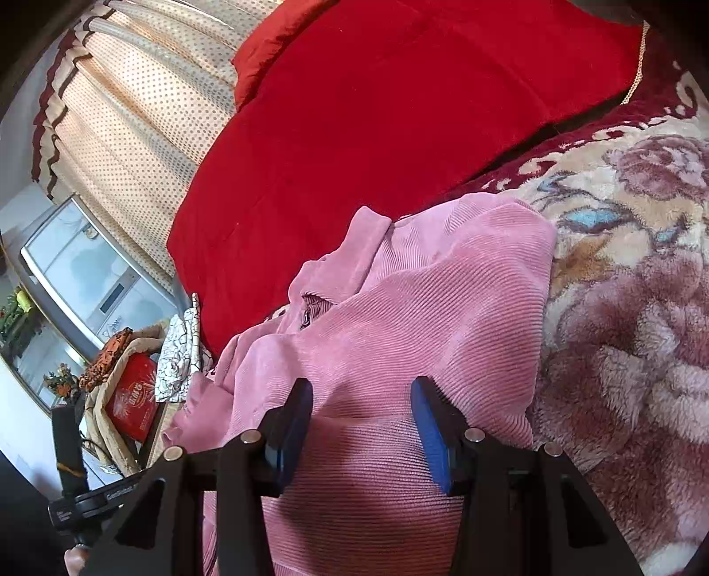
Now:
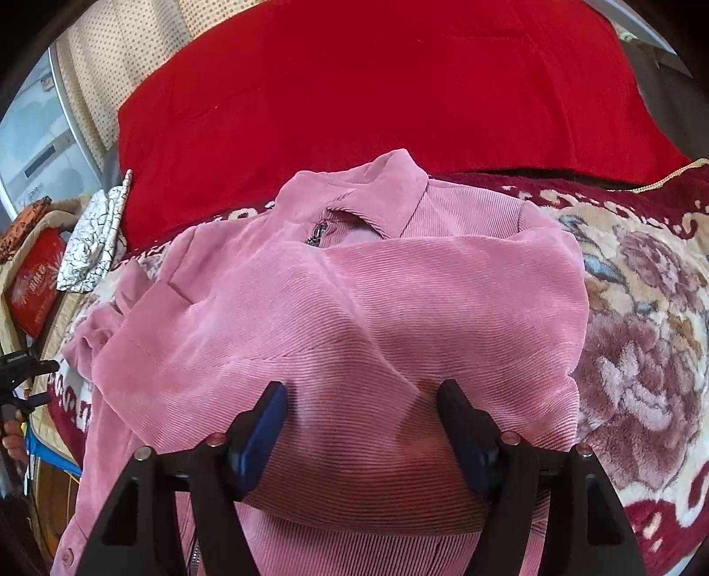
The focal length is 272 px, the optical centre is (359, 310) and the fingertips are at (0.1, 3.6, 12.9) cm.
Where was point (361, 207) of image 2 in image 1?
[317, 285]
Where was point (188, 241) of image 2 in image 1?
[233, 348]
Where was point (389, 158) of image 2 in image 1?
[351, 223]
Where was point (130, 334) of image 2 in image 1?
[193, 427]
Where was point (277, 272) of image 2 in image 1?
[256, 363]
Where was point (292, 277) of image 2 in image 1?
[263, 364]
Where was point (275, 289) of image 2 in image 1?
[256, 377]
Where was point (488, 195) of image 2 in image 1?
[434, 213]
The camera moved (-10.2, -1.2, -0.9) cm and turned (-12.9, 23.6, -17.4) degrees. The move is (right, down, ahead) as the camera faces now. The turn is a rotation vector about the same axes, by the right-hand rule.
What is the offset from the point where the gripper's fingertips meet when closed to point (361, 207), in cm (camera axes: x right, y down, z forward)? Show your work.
Same point in image 1: (317, 285)
Lens distortion: small
With the camera's turn undone = (317, 285) rotated by (12.9, -23.6, 17.4) degrees = (205, 177)
Parallax in x = 205 - 361 = -156 px
Pixels from centre = 205 - 359 = -154 px
Depth = (focal length * move right - pixels from centre * move ahead) / parallax = (272 * (-10.2) - (-154) * (-0.9)) / (-156) = (-2774.4 - 138.6) / (-156) = -2913 / (-156) = 18.7 cm
Right of the camera ≈ 0.1 cm
Down from the camera ≈ -7.5 cm
From the fingertips = (right, down, depth) - fingertips = (0.1, -7.5, 18.7) - (0.1, 3.6, 12.9) = (0.0, -11.1, 5.8) cm
Would closing now pinch that exact spot? no
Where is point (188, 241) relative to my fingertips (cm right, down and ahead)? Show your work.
Same point in image 1: (233, 348)
Lens distortion: too large to triangulate
Depth ≈ 25.5 cm
Right of the camera ≈ -19.3 cm
Down from the camera ≈ -7.8 cm
From the fingertips = (right, down, depth) - fingertips = (-19.3, -7.8, 25.5) - (0.1, 3.6, 12.9) = (-19.4, -11.4, 12.6) cm
Would closing now pinch that exact spot? no
